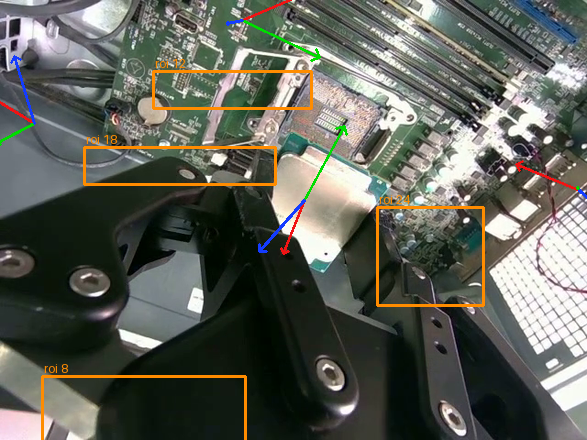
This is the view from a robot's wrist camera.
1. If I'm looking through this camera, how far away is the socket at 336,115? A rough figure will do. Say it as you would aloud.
twenty-five centimetres
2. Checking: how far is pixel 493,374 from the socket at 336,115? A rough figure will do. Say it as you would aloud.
nineteen centimetres
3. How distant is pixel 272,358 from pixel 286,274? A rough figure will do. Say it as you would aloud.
two centimetres
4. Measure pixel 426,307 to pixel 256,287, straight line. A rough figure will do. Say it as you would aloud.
five centimetres
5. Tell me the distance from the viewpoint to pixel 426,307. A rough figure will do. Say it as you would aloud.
ten centimetres
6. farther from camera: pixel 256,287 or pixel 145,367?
pixel 256,287
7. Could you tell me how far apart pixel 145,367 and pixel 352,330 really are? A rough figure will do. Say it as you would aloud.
five centimetres
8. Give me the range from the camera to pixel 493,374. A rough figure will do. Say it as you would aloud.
ten centimetres
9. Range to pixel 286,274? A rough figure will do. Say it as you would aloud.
eight centimetres
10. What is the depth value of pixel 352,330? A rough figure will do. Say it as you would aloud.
nine centimetres
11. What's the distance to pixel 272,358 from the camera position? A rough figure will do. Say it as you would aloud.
seven centimetres
